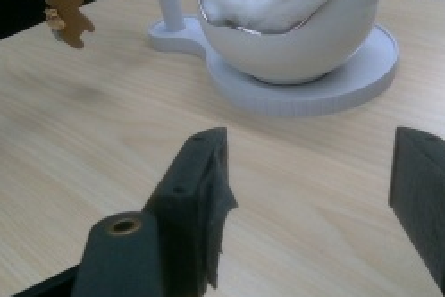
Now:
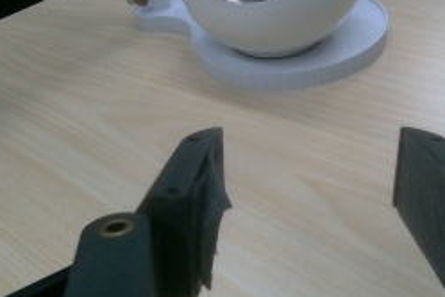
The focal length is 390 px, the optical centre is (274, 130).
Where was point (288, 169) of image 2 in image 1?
[301, 197]
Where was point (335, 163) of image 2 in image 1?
[347, 193]
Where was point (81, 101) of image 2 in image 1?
[97, 120]
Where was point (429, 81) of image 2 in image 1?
[438, 113]
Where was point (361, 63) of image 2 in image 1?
[372, 93]
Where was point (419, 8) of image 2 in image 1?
[427, 38]
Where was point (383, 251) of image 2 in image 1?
[394, 283]
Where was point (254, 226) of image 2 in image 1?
[269, 253]
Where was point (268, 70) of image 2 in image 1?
[282, 97]
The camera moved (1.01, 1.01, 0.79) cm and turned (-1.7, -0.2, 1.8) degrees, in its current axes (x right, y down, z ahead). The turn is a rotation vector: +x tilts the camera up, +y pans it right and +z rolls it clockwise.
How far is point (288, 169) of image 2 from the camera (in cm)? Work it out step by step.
Same point in image 1: (301, 197)
Lens distortion: small
Corrected for the turn = (301, 197) rotated by (1.7, 0.2, -1.8) degrees = (304, 184)
Parallax in x = 304 − 288 = 16 px
Pixels from centre = 304 − 274 = 30 px
Depth = (focal length × move right − pixels from centre × move ahead) / parallax = (390 × 1.01 − 30 × 0.79) / 16 = (393.9 − 23.7) / 16 = 370.2 / 16 = 23.1 cm
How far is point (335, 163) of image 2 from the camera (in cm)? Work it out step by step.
Same point in image 1: (347, 193)
Lens distortion: small
Corrected for the turn = (347, 193) rotated by (1.7, 0.2, -1.8) degrees = (350, 179)
Parallax in y = 179 − 163 = 16 px
Pixels from centre = 179 − 130 = 49 px
Depth = (focal length × move down − pixels from centre × move ahead) / parallax = (390 × 1.01 − 49 × 0.79) / 16 = (393.9 − 38.71) / 16 = 355.19 / 16 = 22.2 cm
